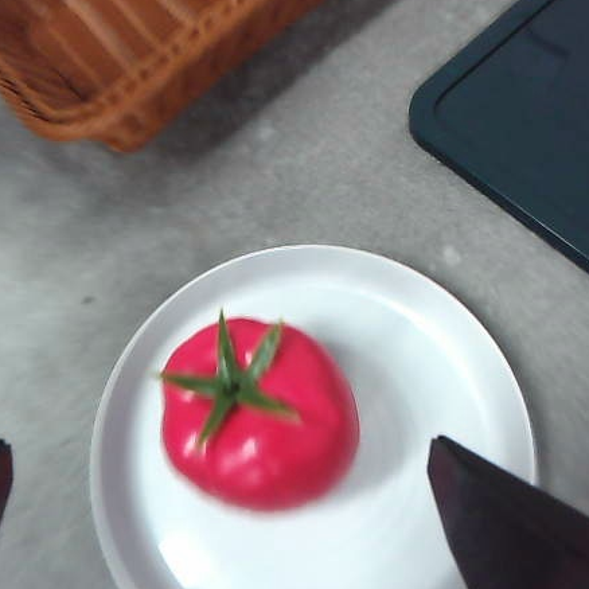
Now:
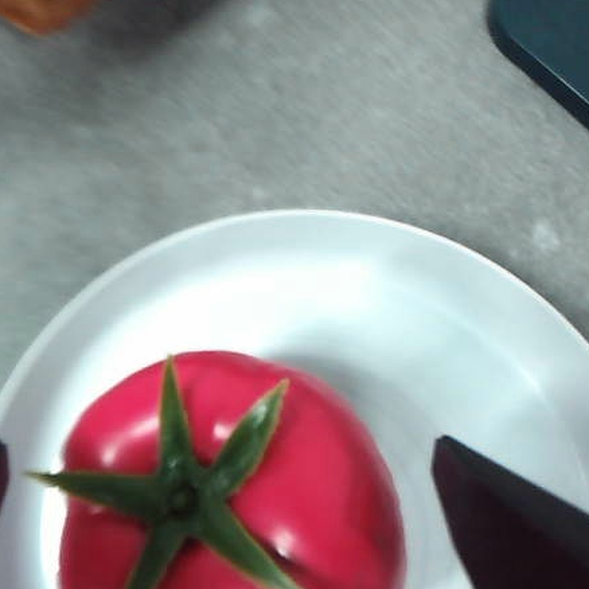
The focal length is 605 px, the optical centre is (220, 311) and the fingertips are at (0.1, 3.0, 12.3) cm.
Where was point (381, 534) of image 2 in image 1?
[336, 398]
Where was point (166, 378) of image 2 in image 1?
[220, 327]
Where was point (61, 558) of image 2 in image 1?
[164, 422]
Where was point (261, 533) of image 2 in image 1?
[274, 398]
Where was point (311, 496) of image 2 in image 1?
[301, 382]
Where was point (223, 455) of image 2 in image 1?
[251, 362]
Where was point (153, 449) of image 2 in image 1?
[214, 363]
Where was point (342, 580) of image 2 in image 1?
[317, 417]
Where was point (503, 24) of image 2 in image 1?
[418, 128]
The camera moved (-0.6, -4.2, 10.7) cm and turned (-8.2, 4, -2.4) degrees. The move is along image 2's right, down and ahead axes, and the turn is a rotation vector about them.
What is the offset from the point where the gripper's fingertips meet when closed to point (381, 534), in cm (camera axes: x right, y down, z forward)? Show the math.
In image 1: (336, 398)
Lens distortion: small
Corrected for the turn = (336, 398) rotated by (8.2, -4, 2.4) degrees = (290, 314)
Disparity in y = 314 − 534 = -220 px
Pixels from centre = 314 − 311 = 3 px
Depth = (focal length × move down − pixels from centre × move ahead) ÷ disparity = (605 × (-4.2) − 3 × 10.7) ÷ (-220) = (-2541 − 32.1) ÷ (-220) = -2573.1 ÷ (-220) = 11.7 cm
Right of the camera = (x − centre x) × depth ÷ focal length = (381 − 220) × 11.7 ÷ 605 = 3.1 cm
Down from the camera = (y − centre y) × depth ÷ focal length = (534 − 311) × 11.7 ÷ 605 = 4.3 cm
From the fingertips = (right, down, depth) − fingertips = (3.1, 4.3, 11.7) − (0.1, 3.0, 12.3) = (3.0, 1.3, -0.6) cm
Between the fingers? maybe
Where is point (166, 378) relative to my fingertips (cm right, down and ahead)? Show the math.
In image 1: (220, 327)
Lens distortion: small
Corrected for the turn = (220, 327) rotated by (8.2, -4, 2.4) degrees = (179, 239)
Disparity in y = 239 − 378 = -139 px
Pixels from centre = 239 − 311 = -72 px
Depth = (focal length × move down − pixels from centre × move ahead) ÷ disparity = (605 × (-4.2) − (-72) × 10.7) ÷ (-139) = (-2541 − (-770.4)) ÷ (-139) = -1770.6 ÷ (-139) = 12.7 cm
Right of the camera = (x − centre x) × depth ÷ focal length = (166 − 220) × 12.7 ÷ 605 = -1.1 cm
Down from the camera = (y − centre y) × depth ÷ focal length = (378 − 311) × 12.7 ÷ 605 = 1.4 cm
From the fingertips = (right, down, depth) − fingertips = (-1.1, 1.4, 12.7) − (0.1, 3.0, 12.3) = (-1.2, -1.6, 0.4) cm
Between the fingers? maybe
